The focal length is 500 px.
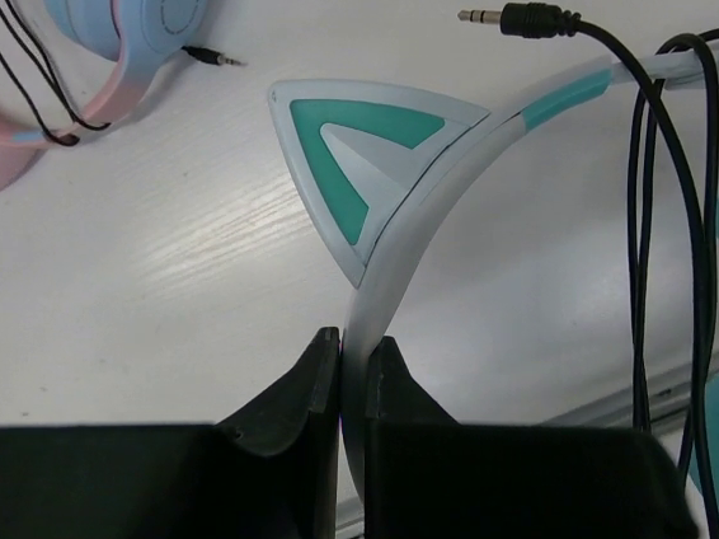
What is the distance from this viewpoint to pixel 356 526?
0.059 metres

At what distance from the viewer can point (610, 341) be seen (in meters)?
0.338

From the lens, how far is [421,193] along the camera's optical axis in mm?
117

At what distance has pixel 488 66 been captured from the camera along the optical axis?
31.2cm

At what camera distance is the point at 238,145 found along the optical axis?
32.8 centimetres

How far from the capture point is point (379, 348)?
12.5 cm

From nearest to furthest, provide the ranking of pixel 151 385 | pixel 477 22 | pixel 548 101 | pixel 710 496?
pixel 548 101 → pixel 710 496 → pixel 477 22 → pixel 151 385

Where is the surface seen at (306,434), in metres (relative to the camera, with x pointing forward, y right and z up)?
(0.073, -0.008, -0.024)

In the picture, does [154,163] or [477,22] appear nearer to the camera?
[477,22]

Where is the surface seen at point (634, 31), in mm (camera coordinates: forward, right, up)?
(303, 170, 147)

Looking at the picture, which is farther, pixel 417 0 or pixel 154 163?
pixel 154 163

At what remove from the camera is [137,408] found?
1.196 feet

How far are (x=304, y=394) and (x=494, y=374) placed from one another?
0.277 metres

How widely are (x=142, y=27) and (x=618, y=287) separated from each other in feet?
1.067

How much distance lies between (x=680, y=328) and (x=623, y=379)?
5.2 cm

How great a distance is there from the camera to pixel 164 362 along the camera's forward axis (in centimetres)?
35.7

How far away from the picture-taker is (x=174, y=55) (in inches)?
12.61

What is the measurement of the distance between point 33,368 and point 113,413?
6.5 cm

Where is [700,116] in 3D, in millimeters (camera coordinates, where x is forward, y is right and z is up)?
(309, 217, 97)

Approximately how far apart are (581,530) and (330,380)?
0.251 ft

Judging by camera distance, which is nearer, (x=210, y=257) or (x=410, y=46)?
(x=410, y=46)

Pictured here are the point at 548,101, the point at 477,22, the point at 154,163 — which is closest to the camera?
the point at 548,101

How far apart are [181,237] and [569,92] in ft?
0.930
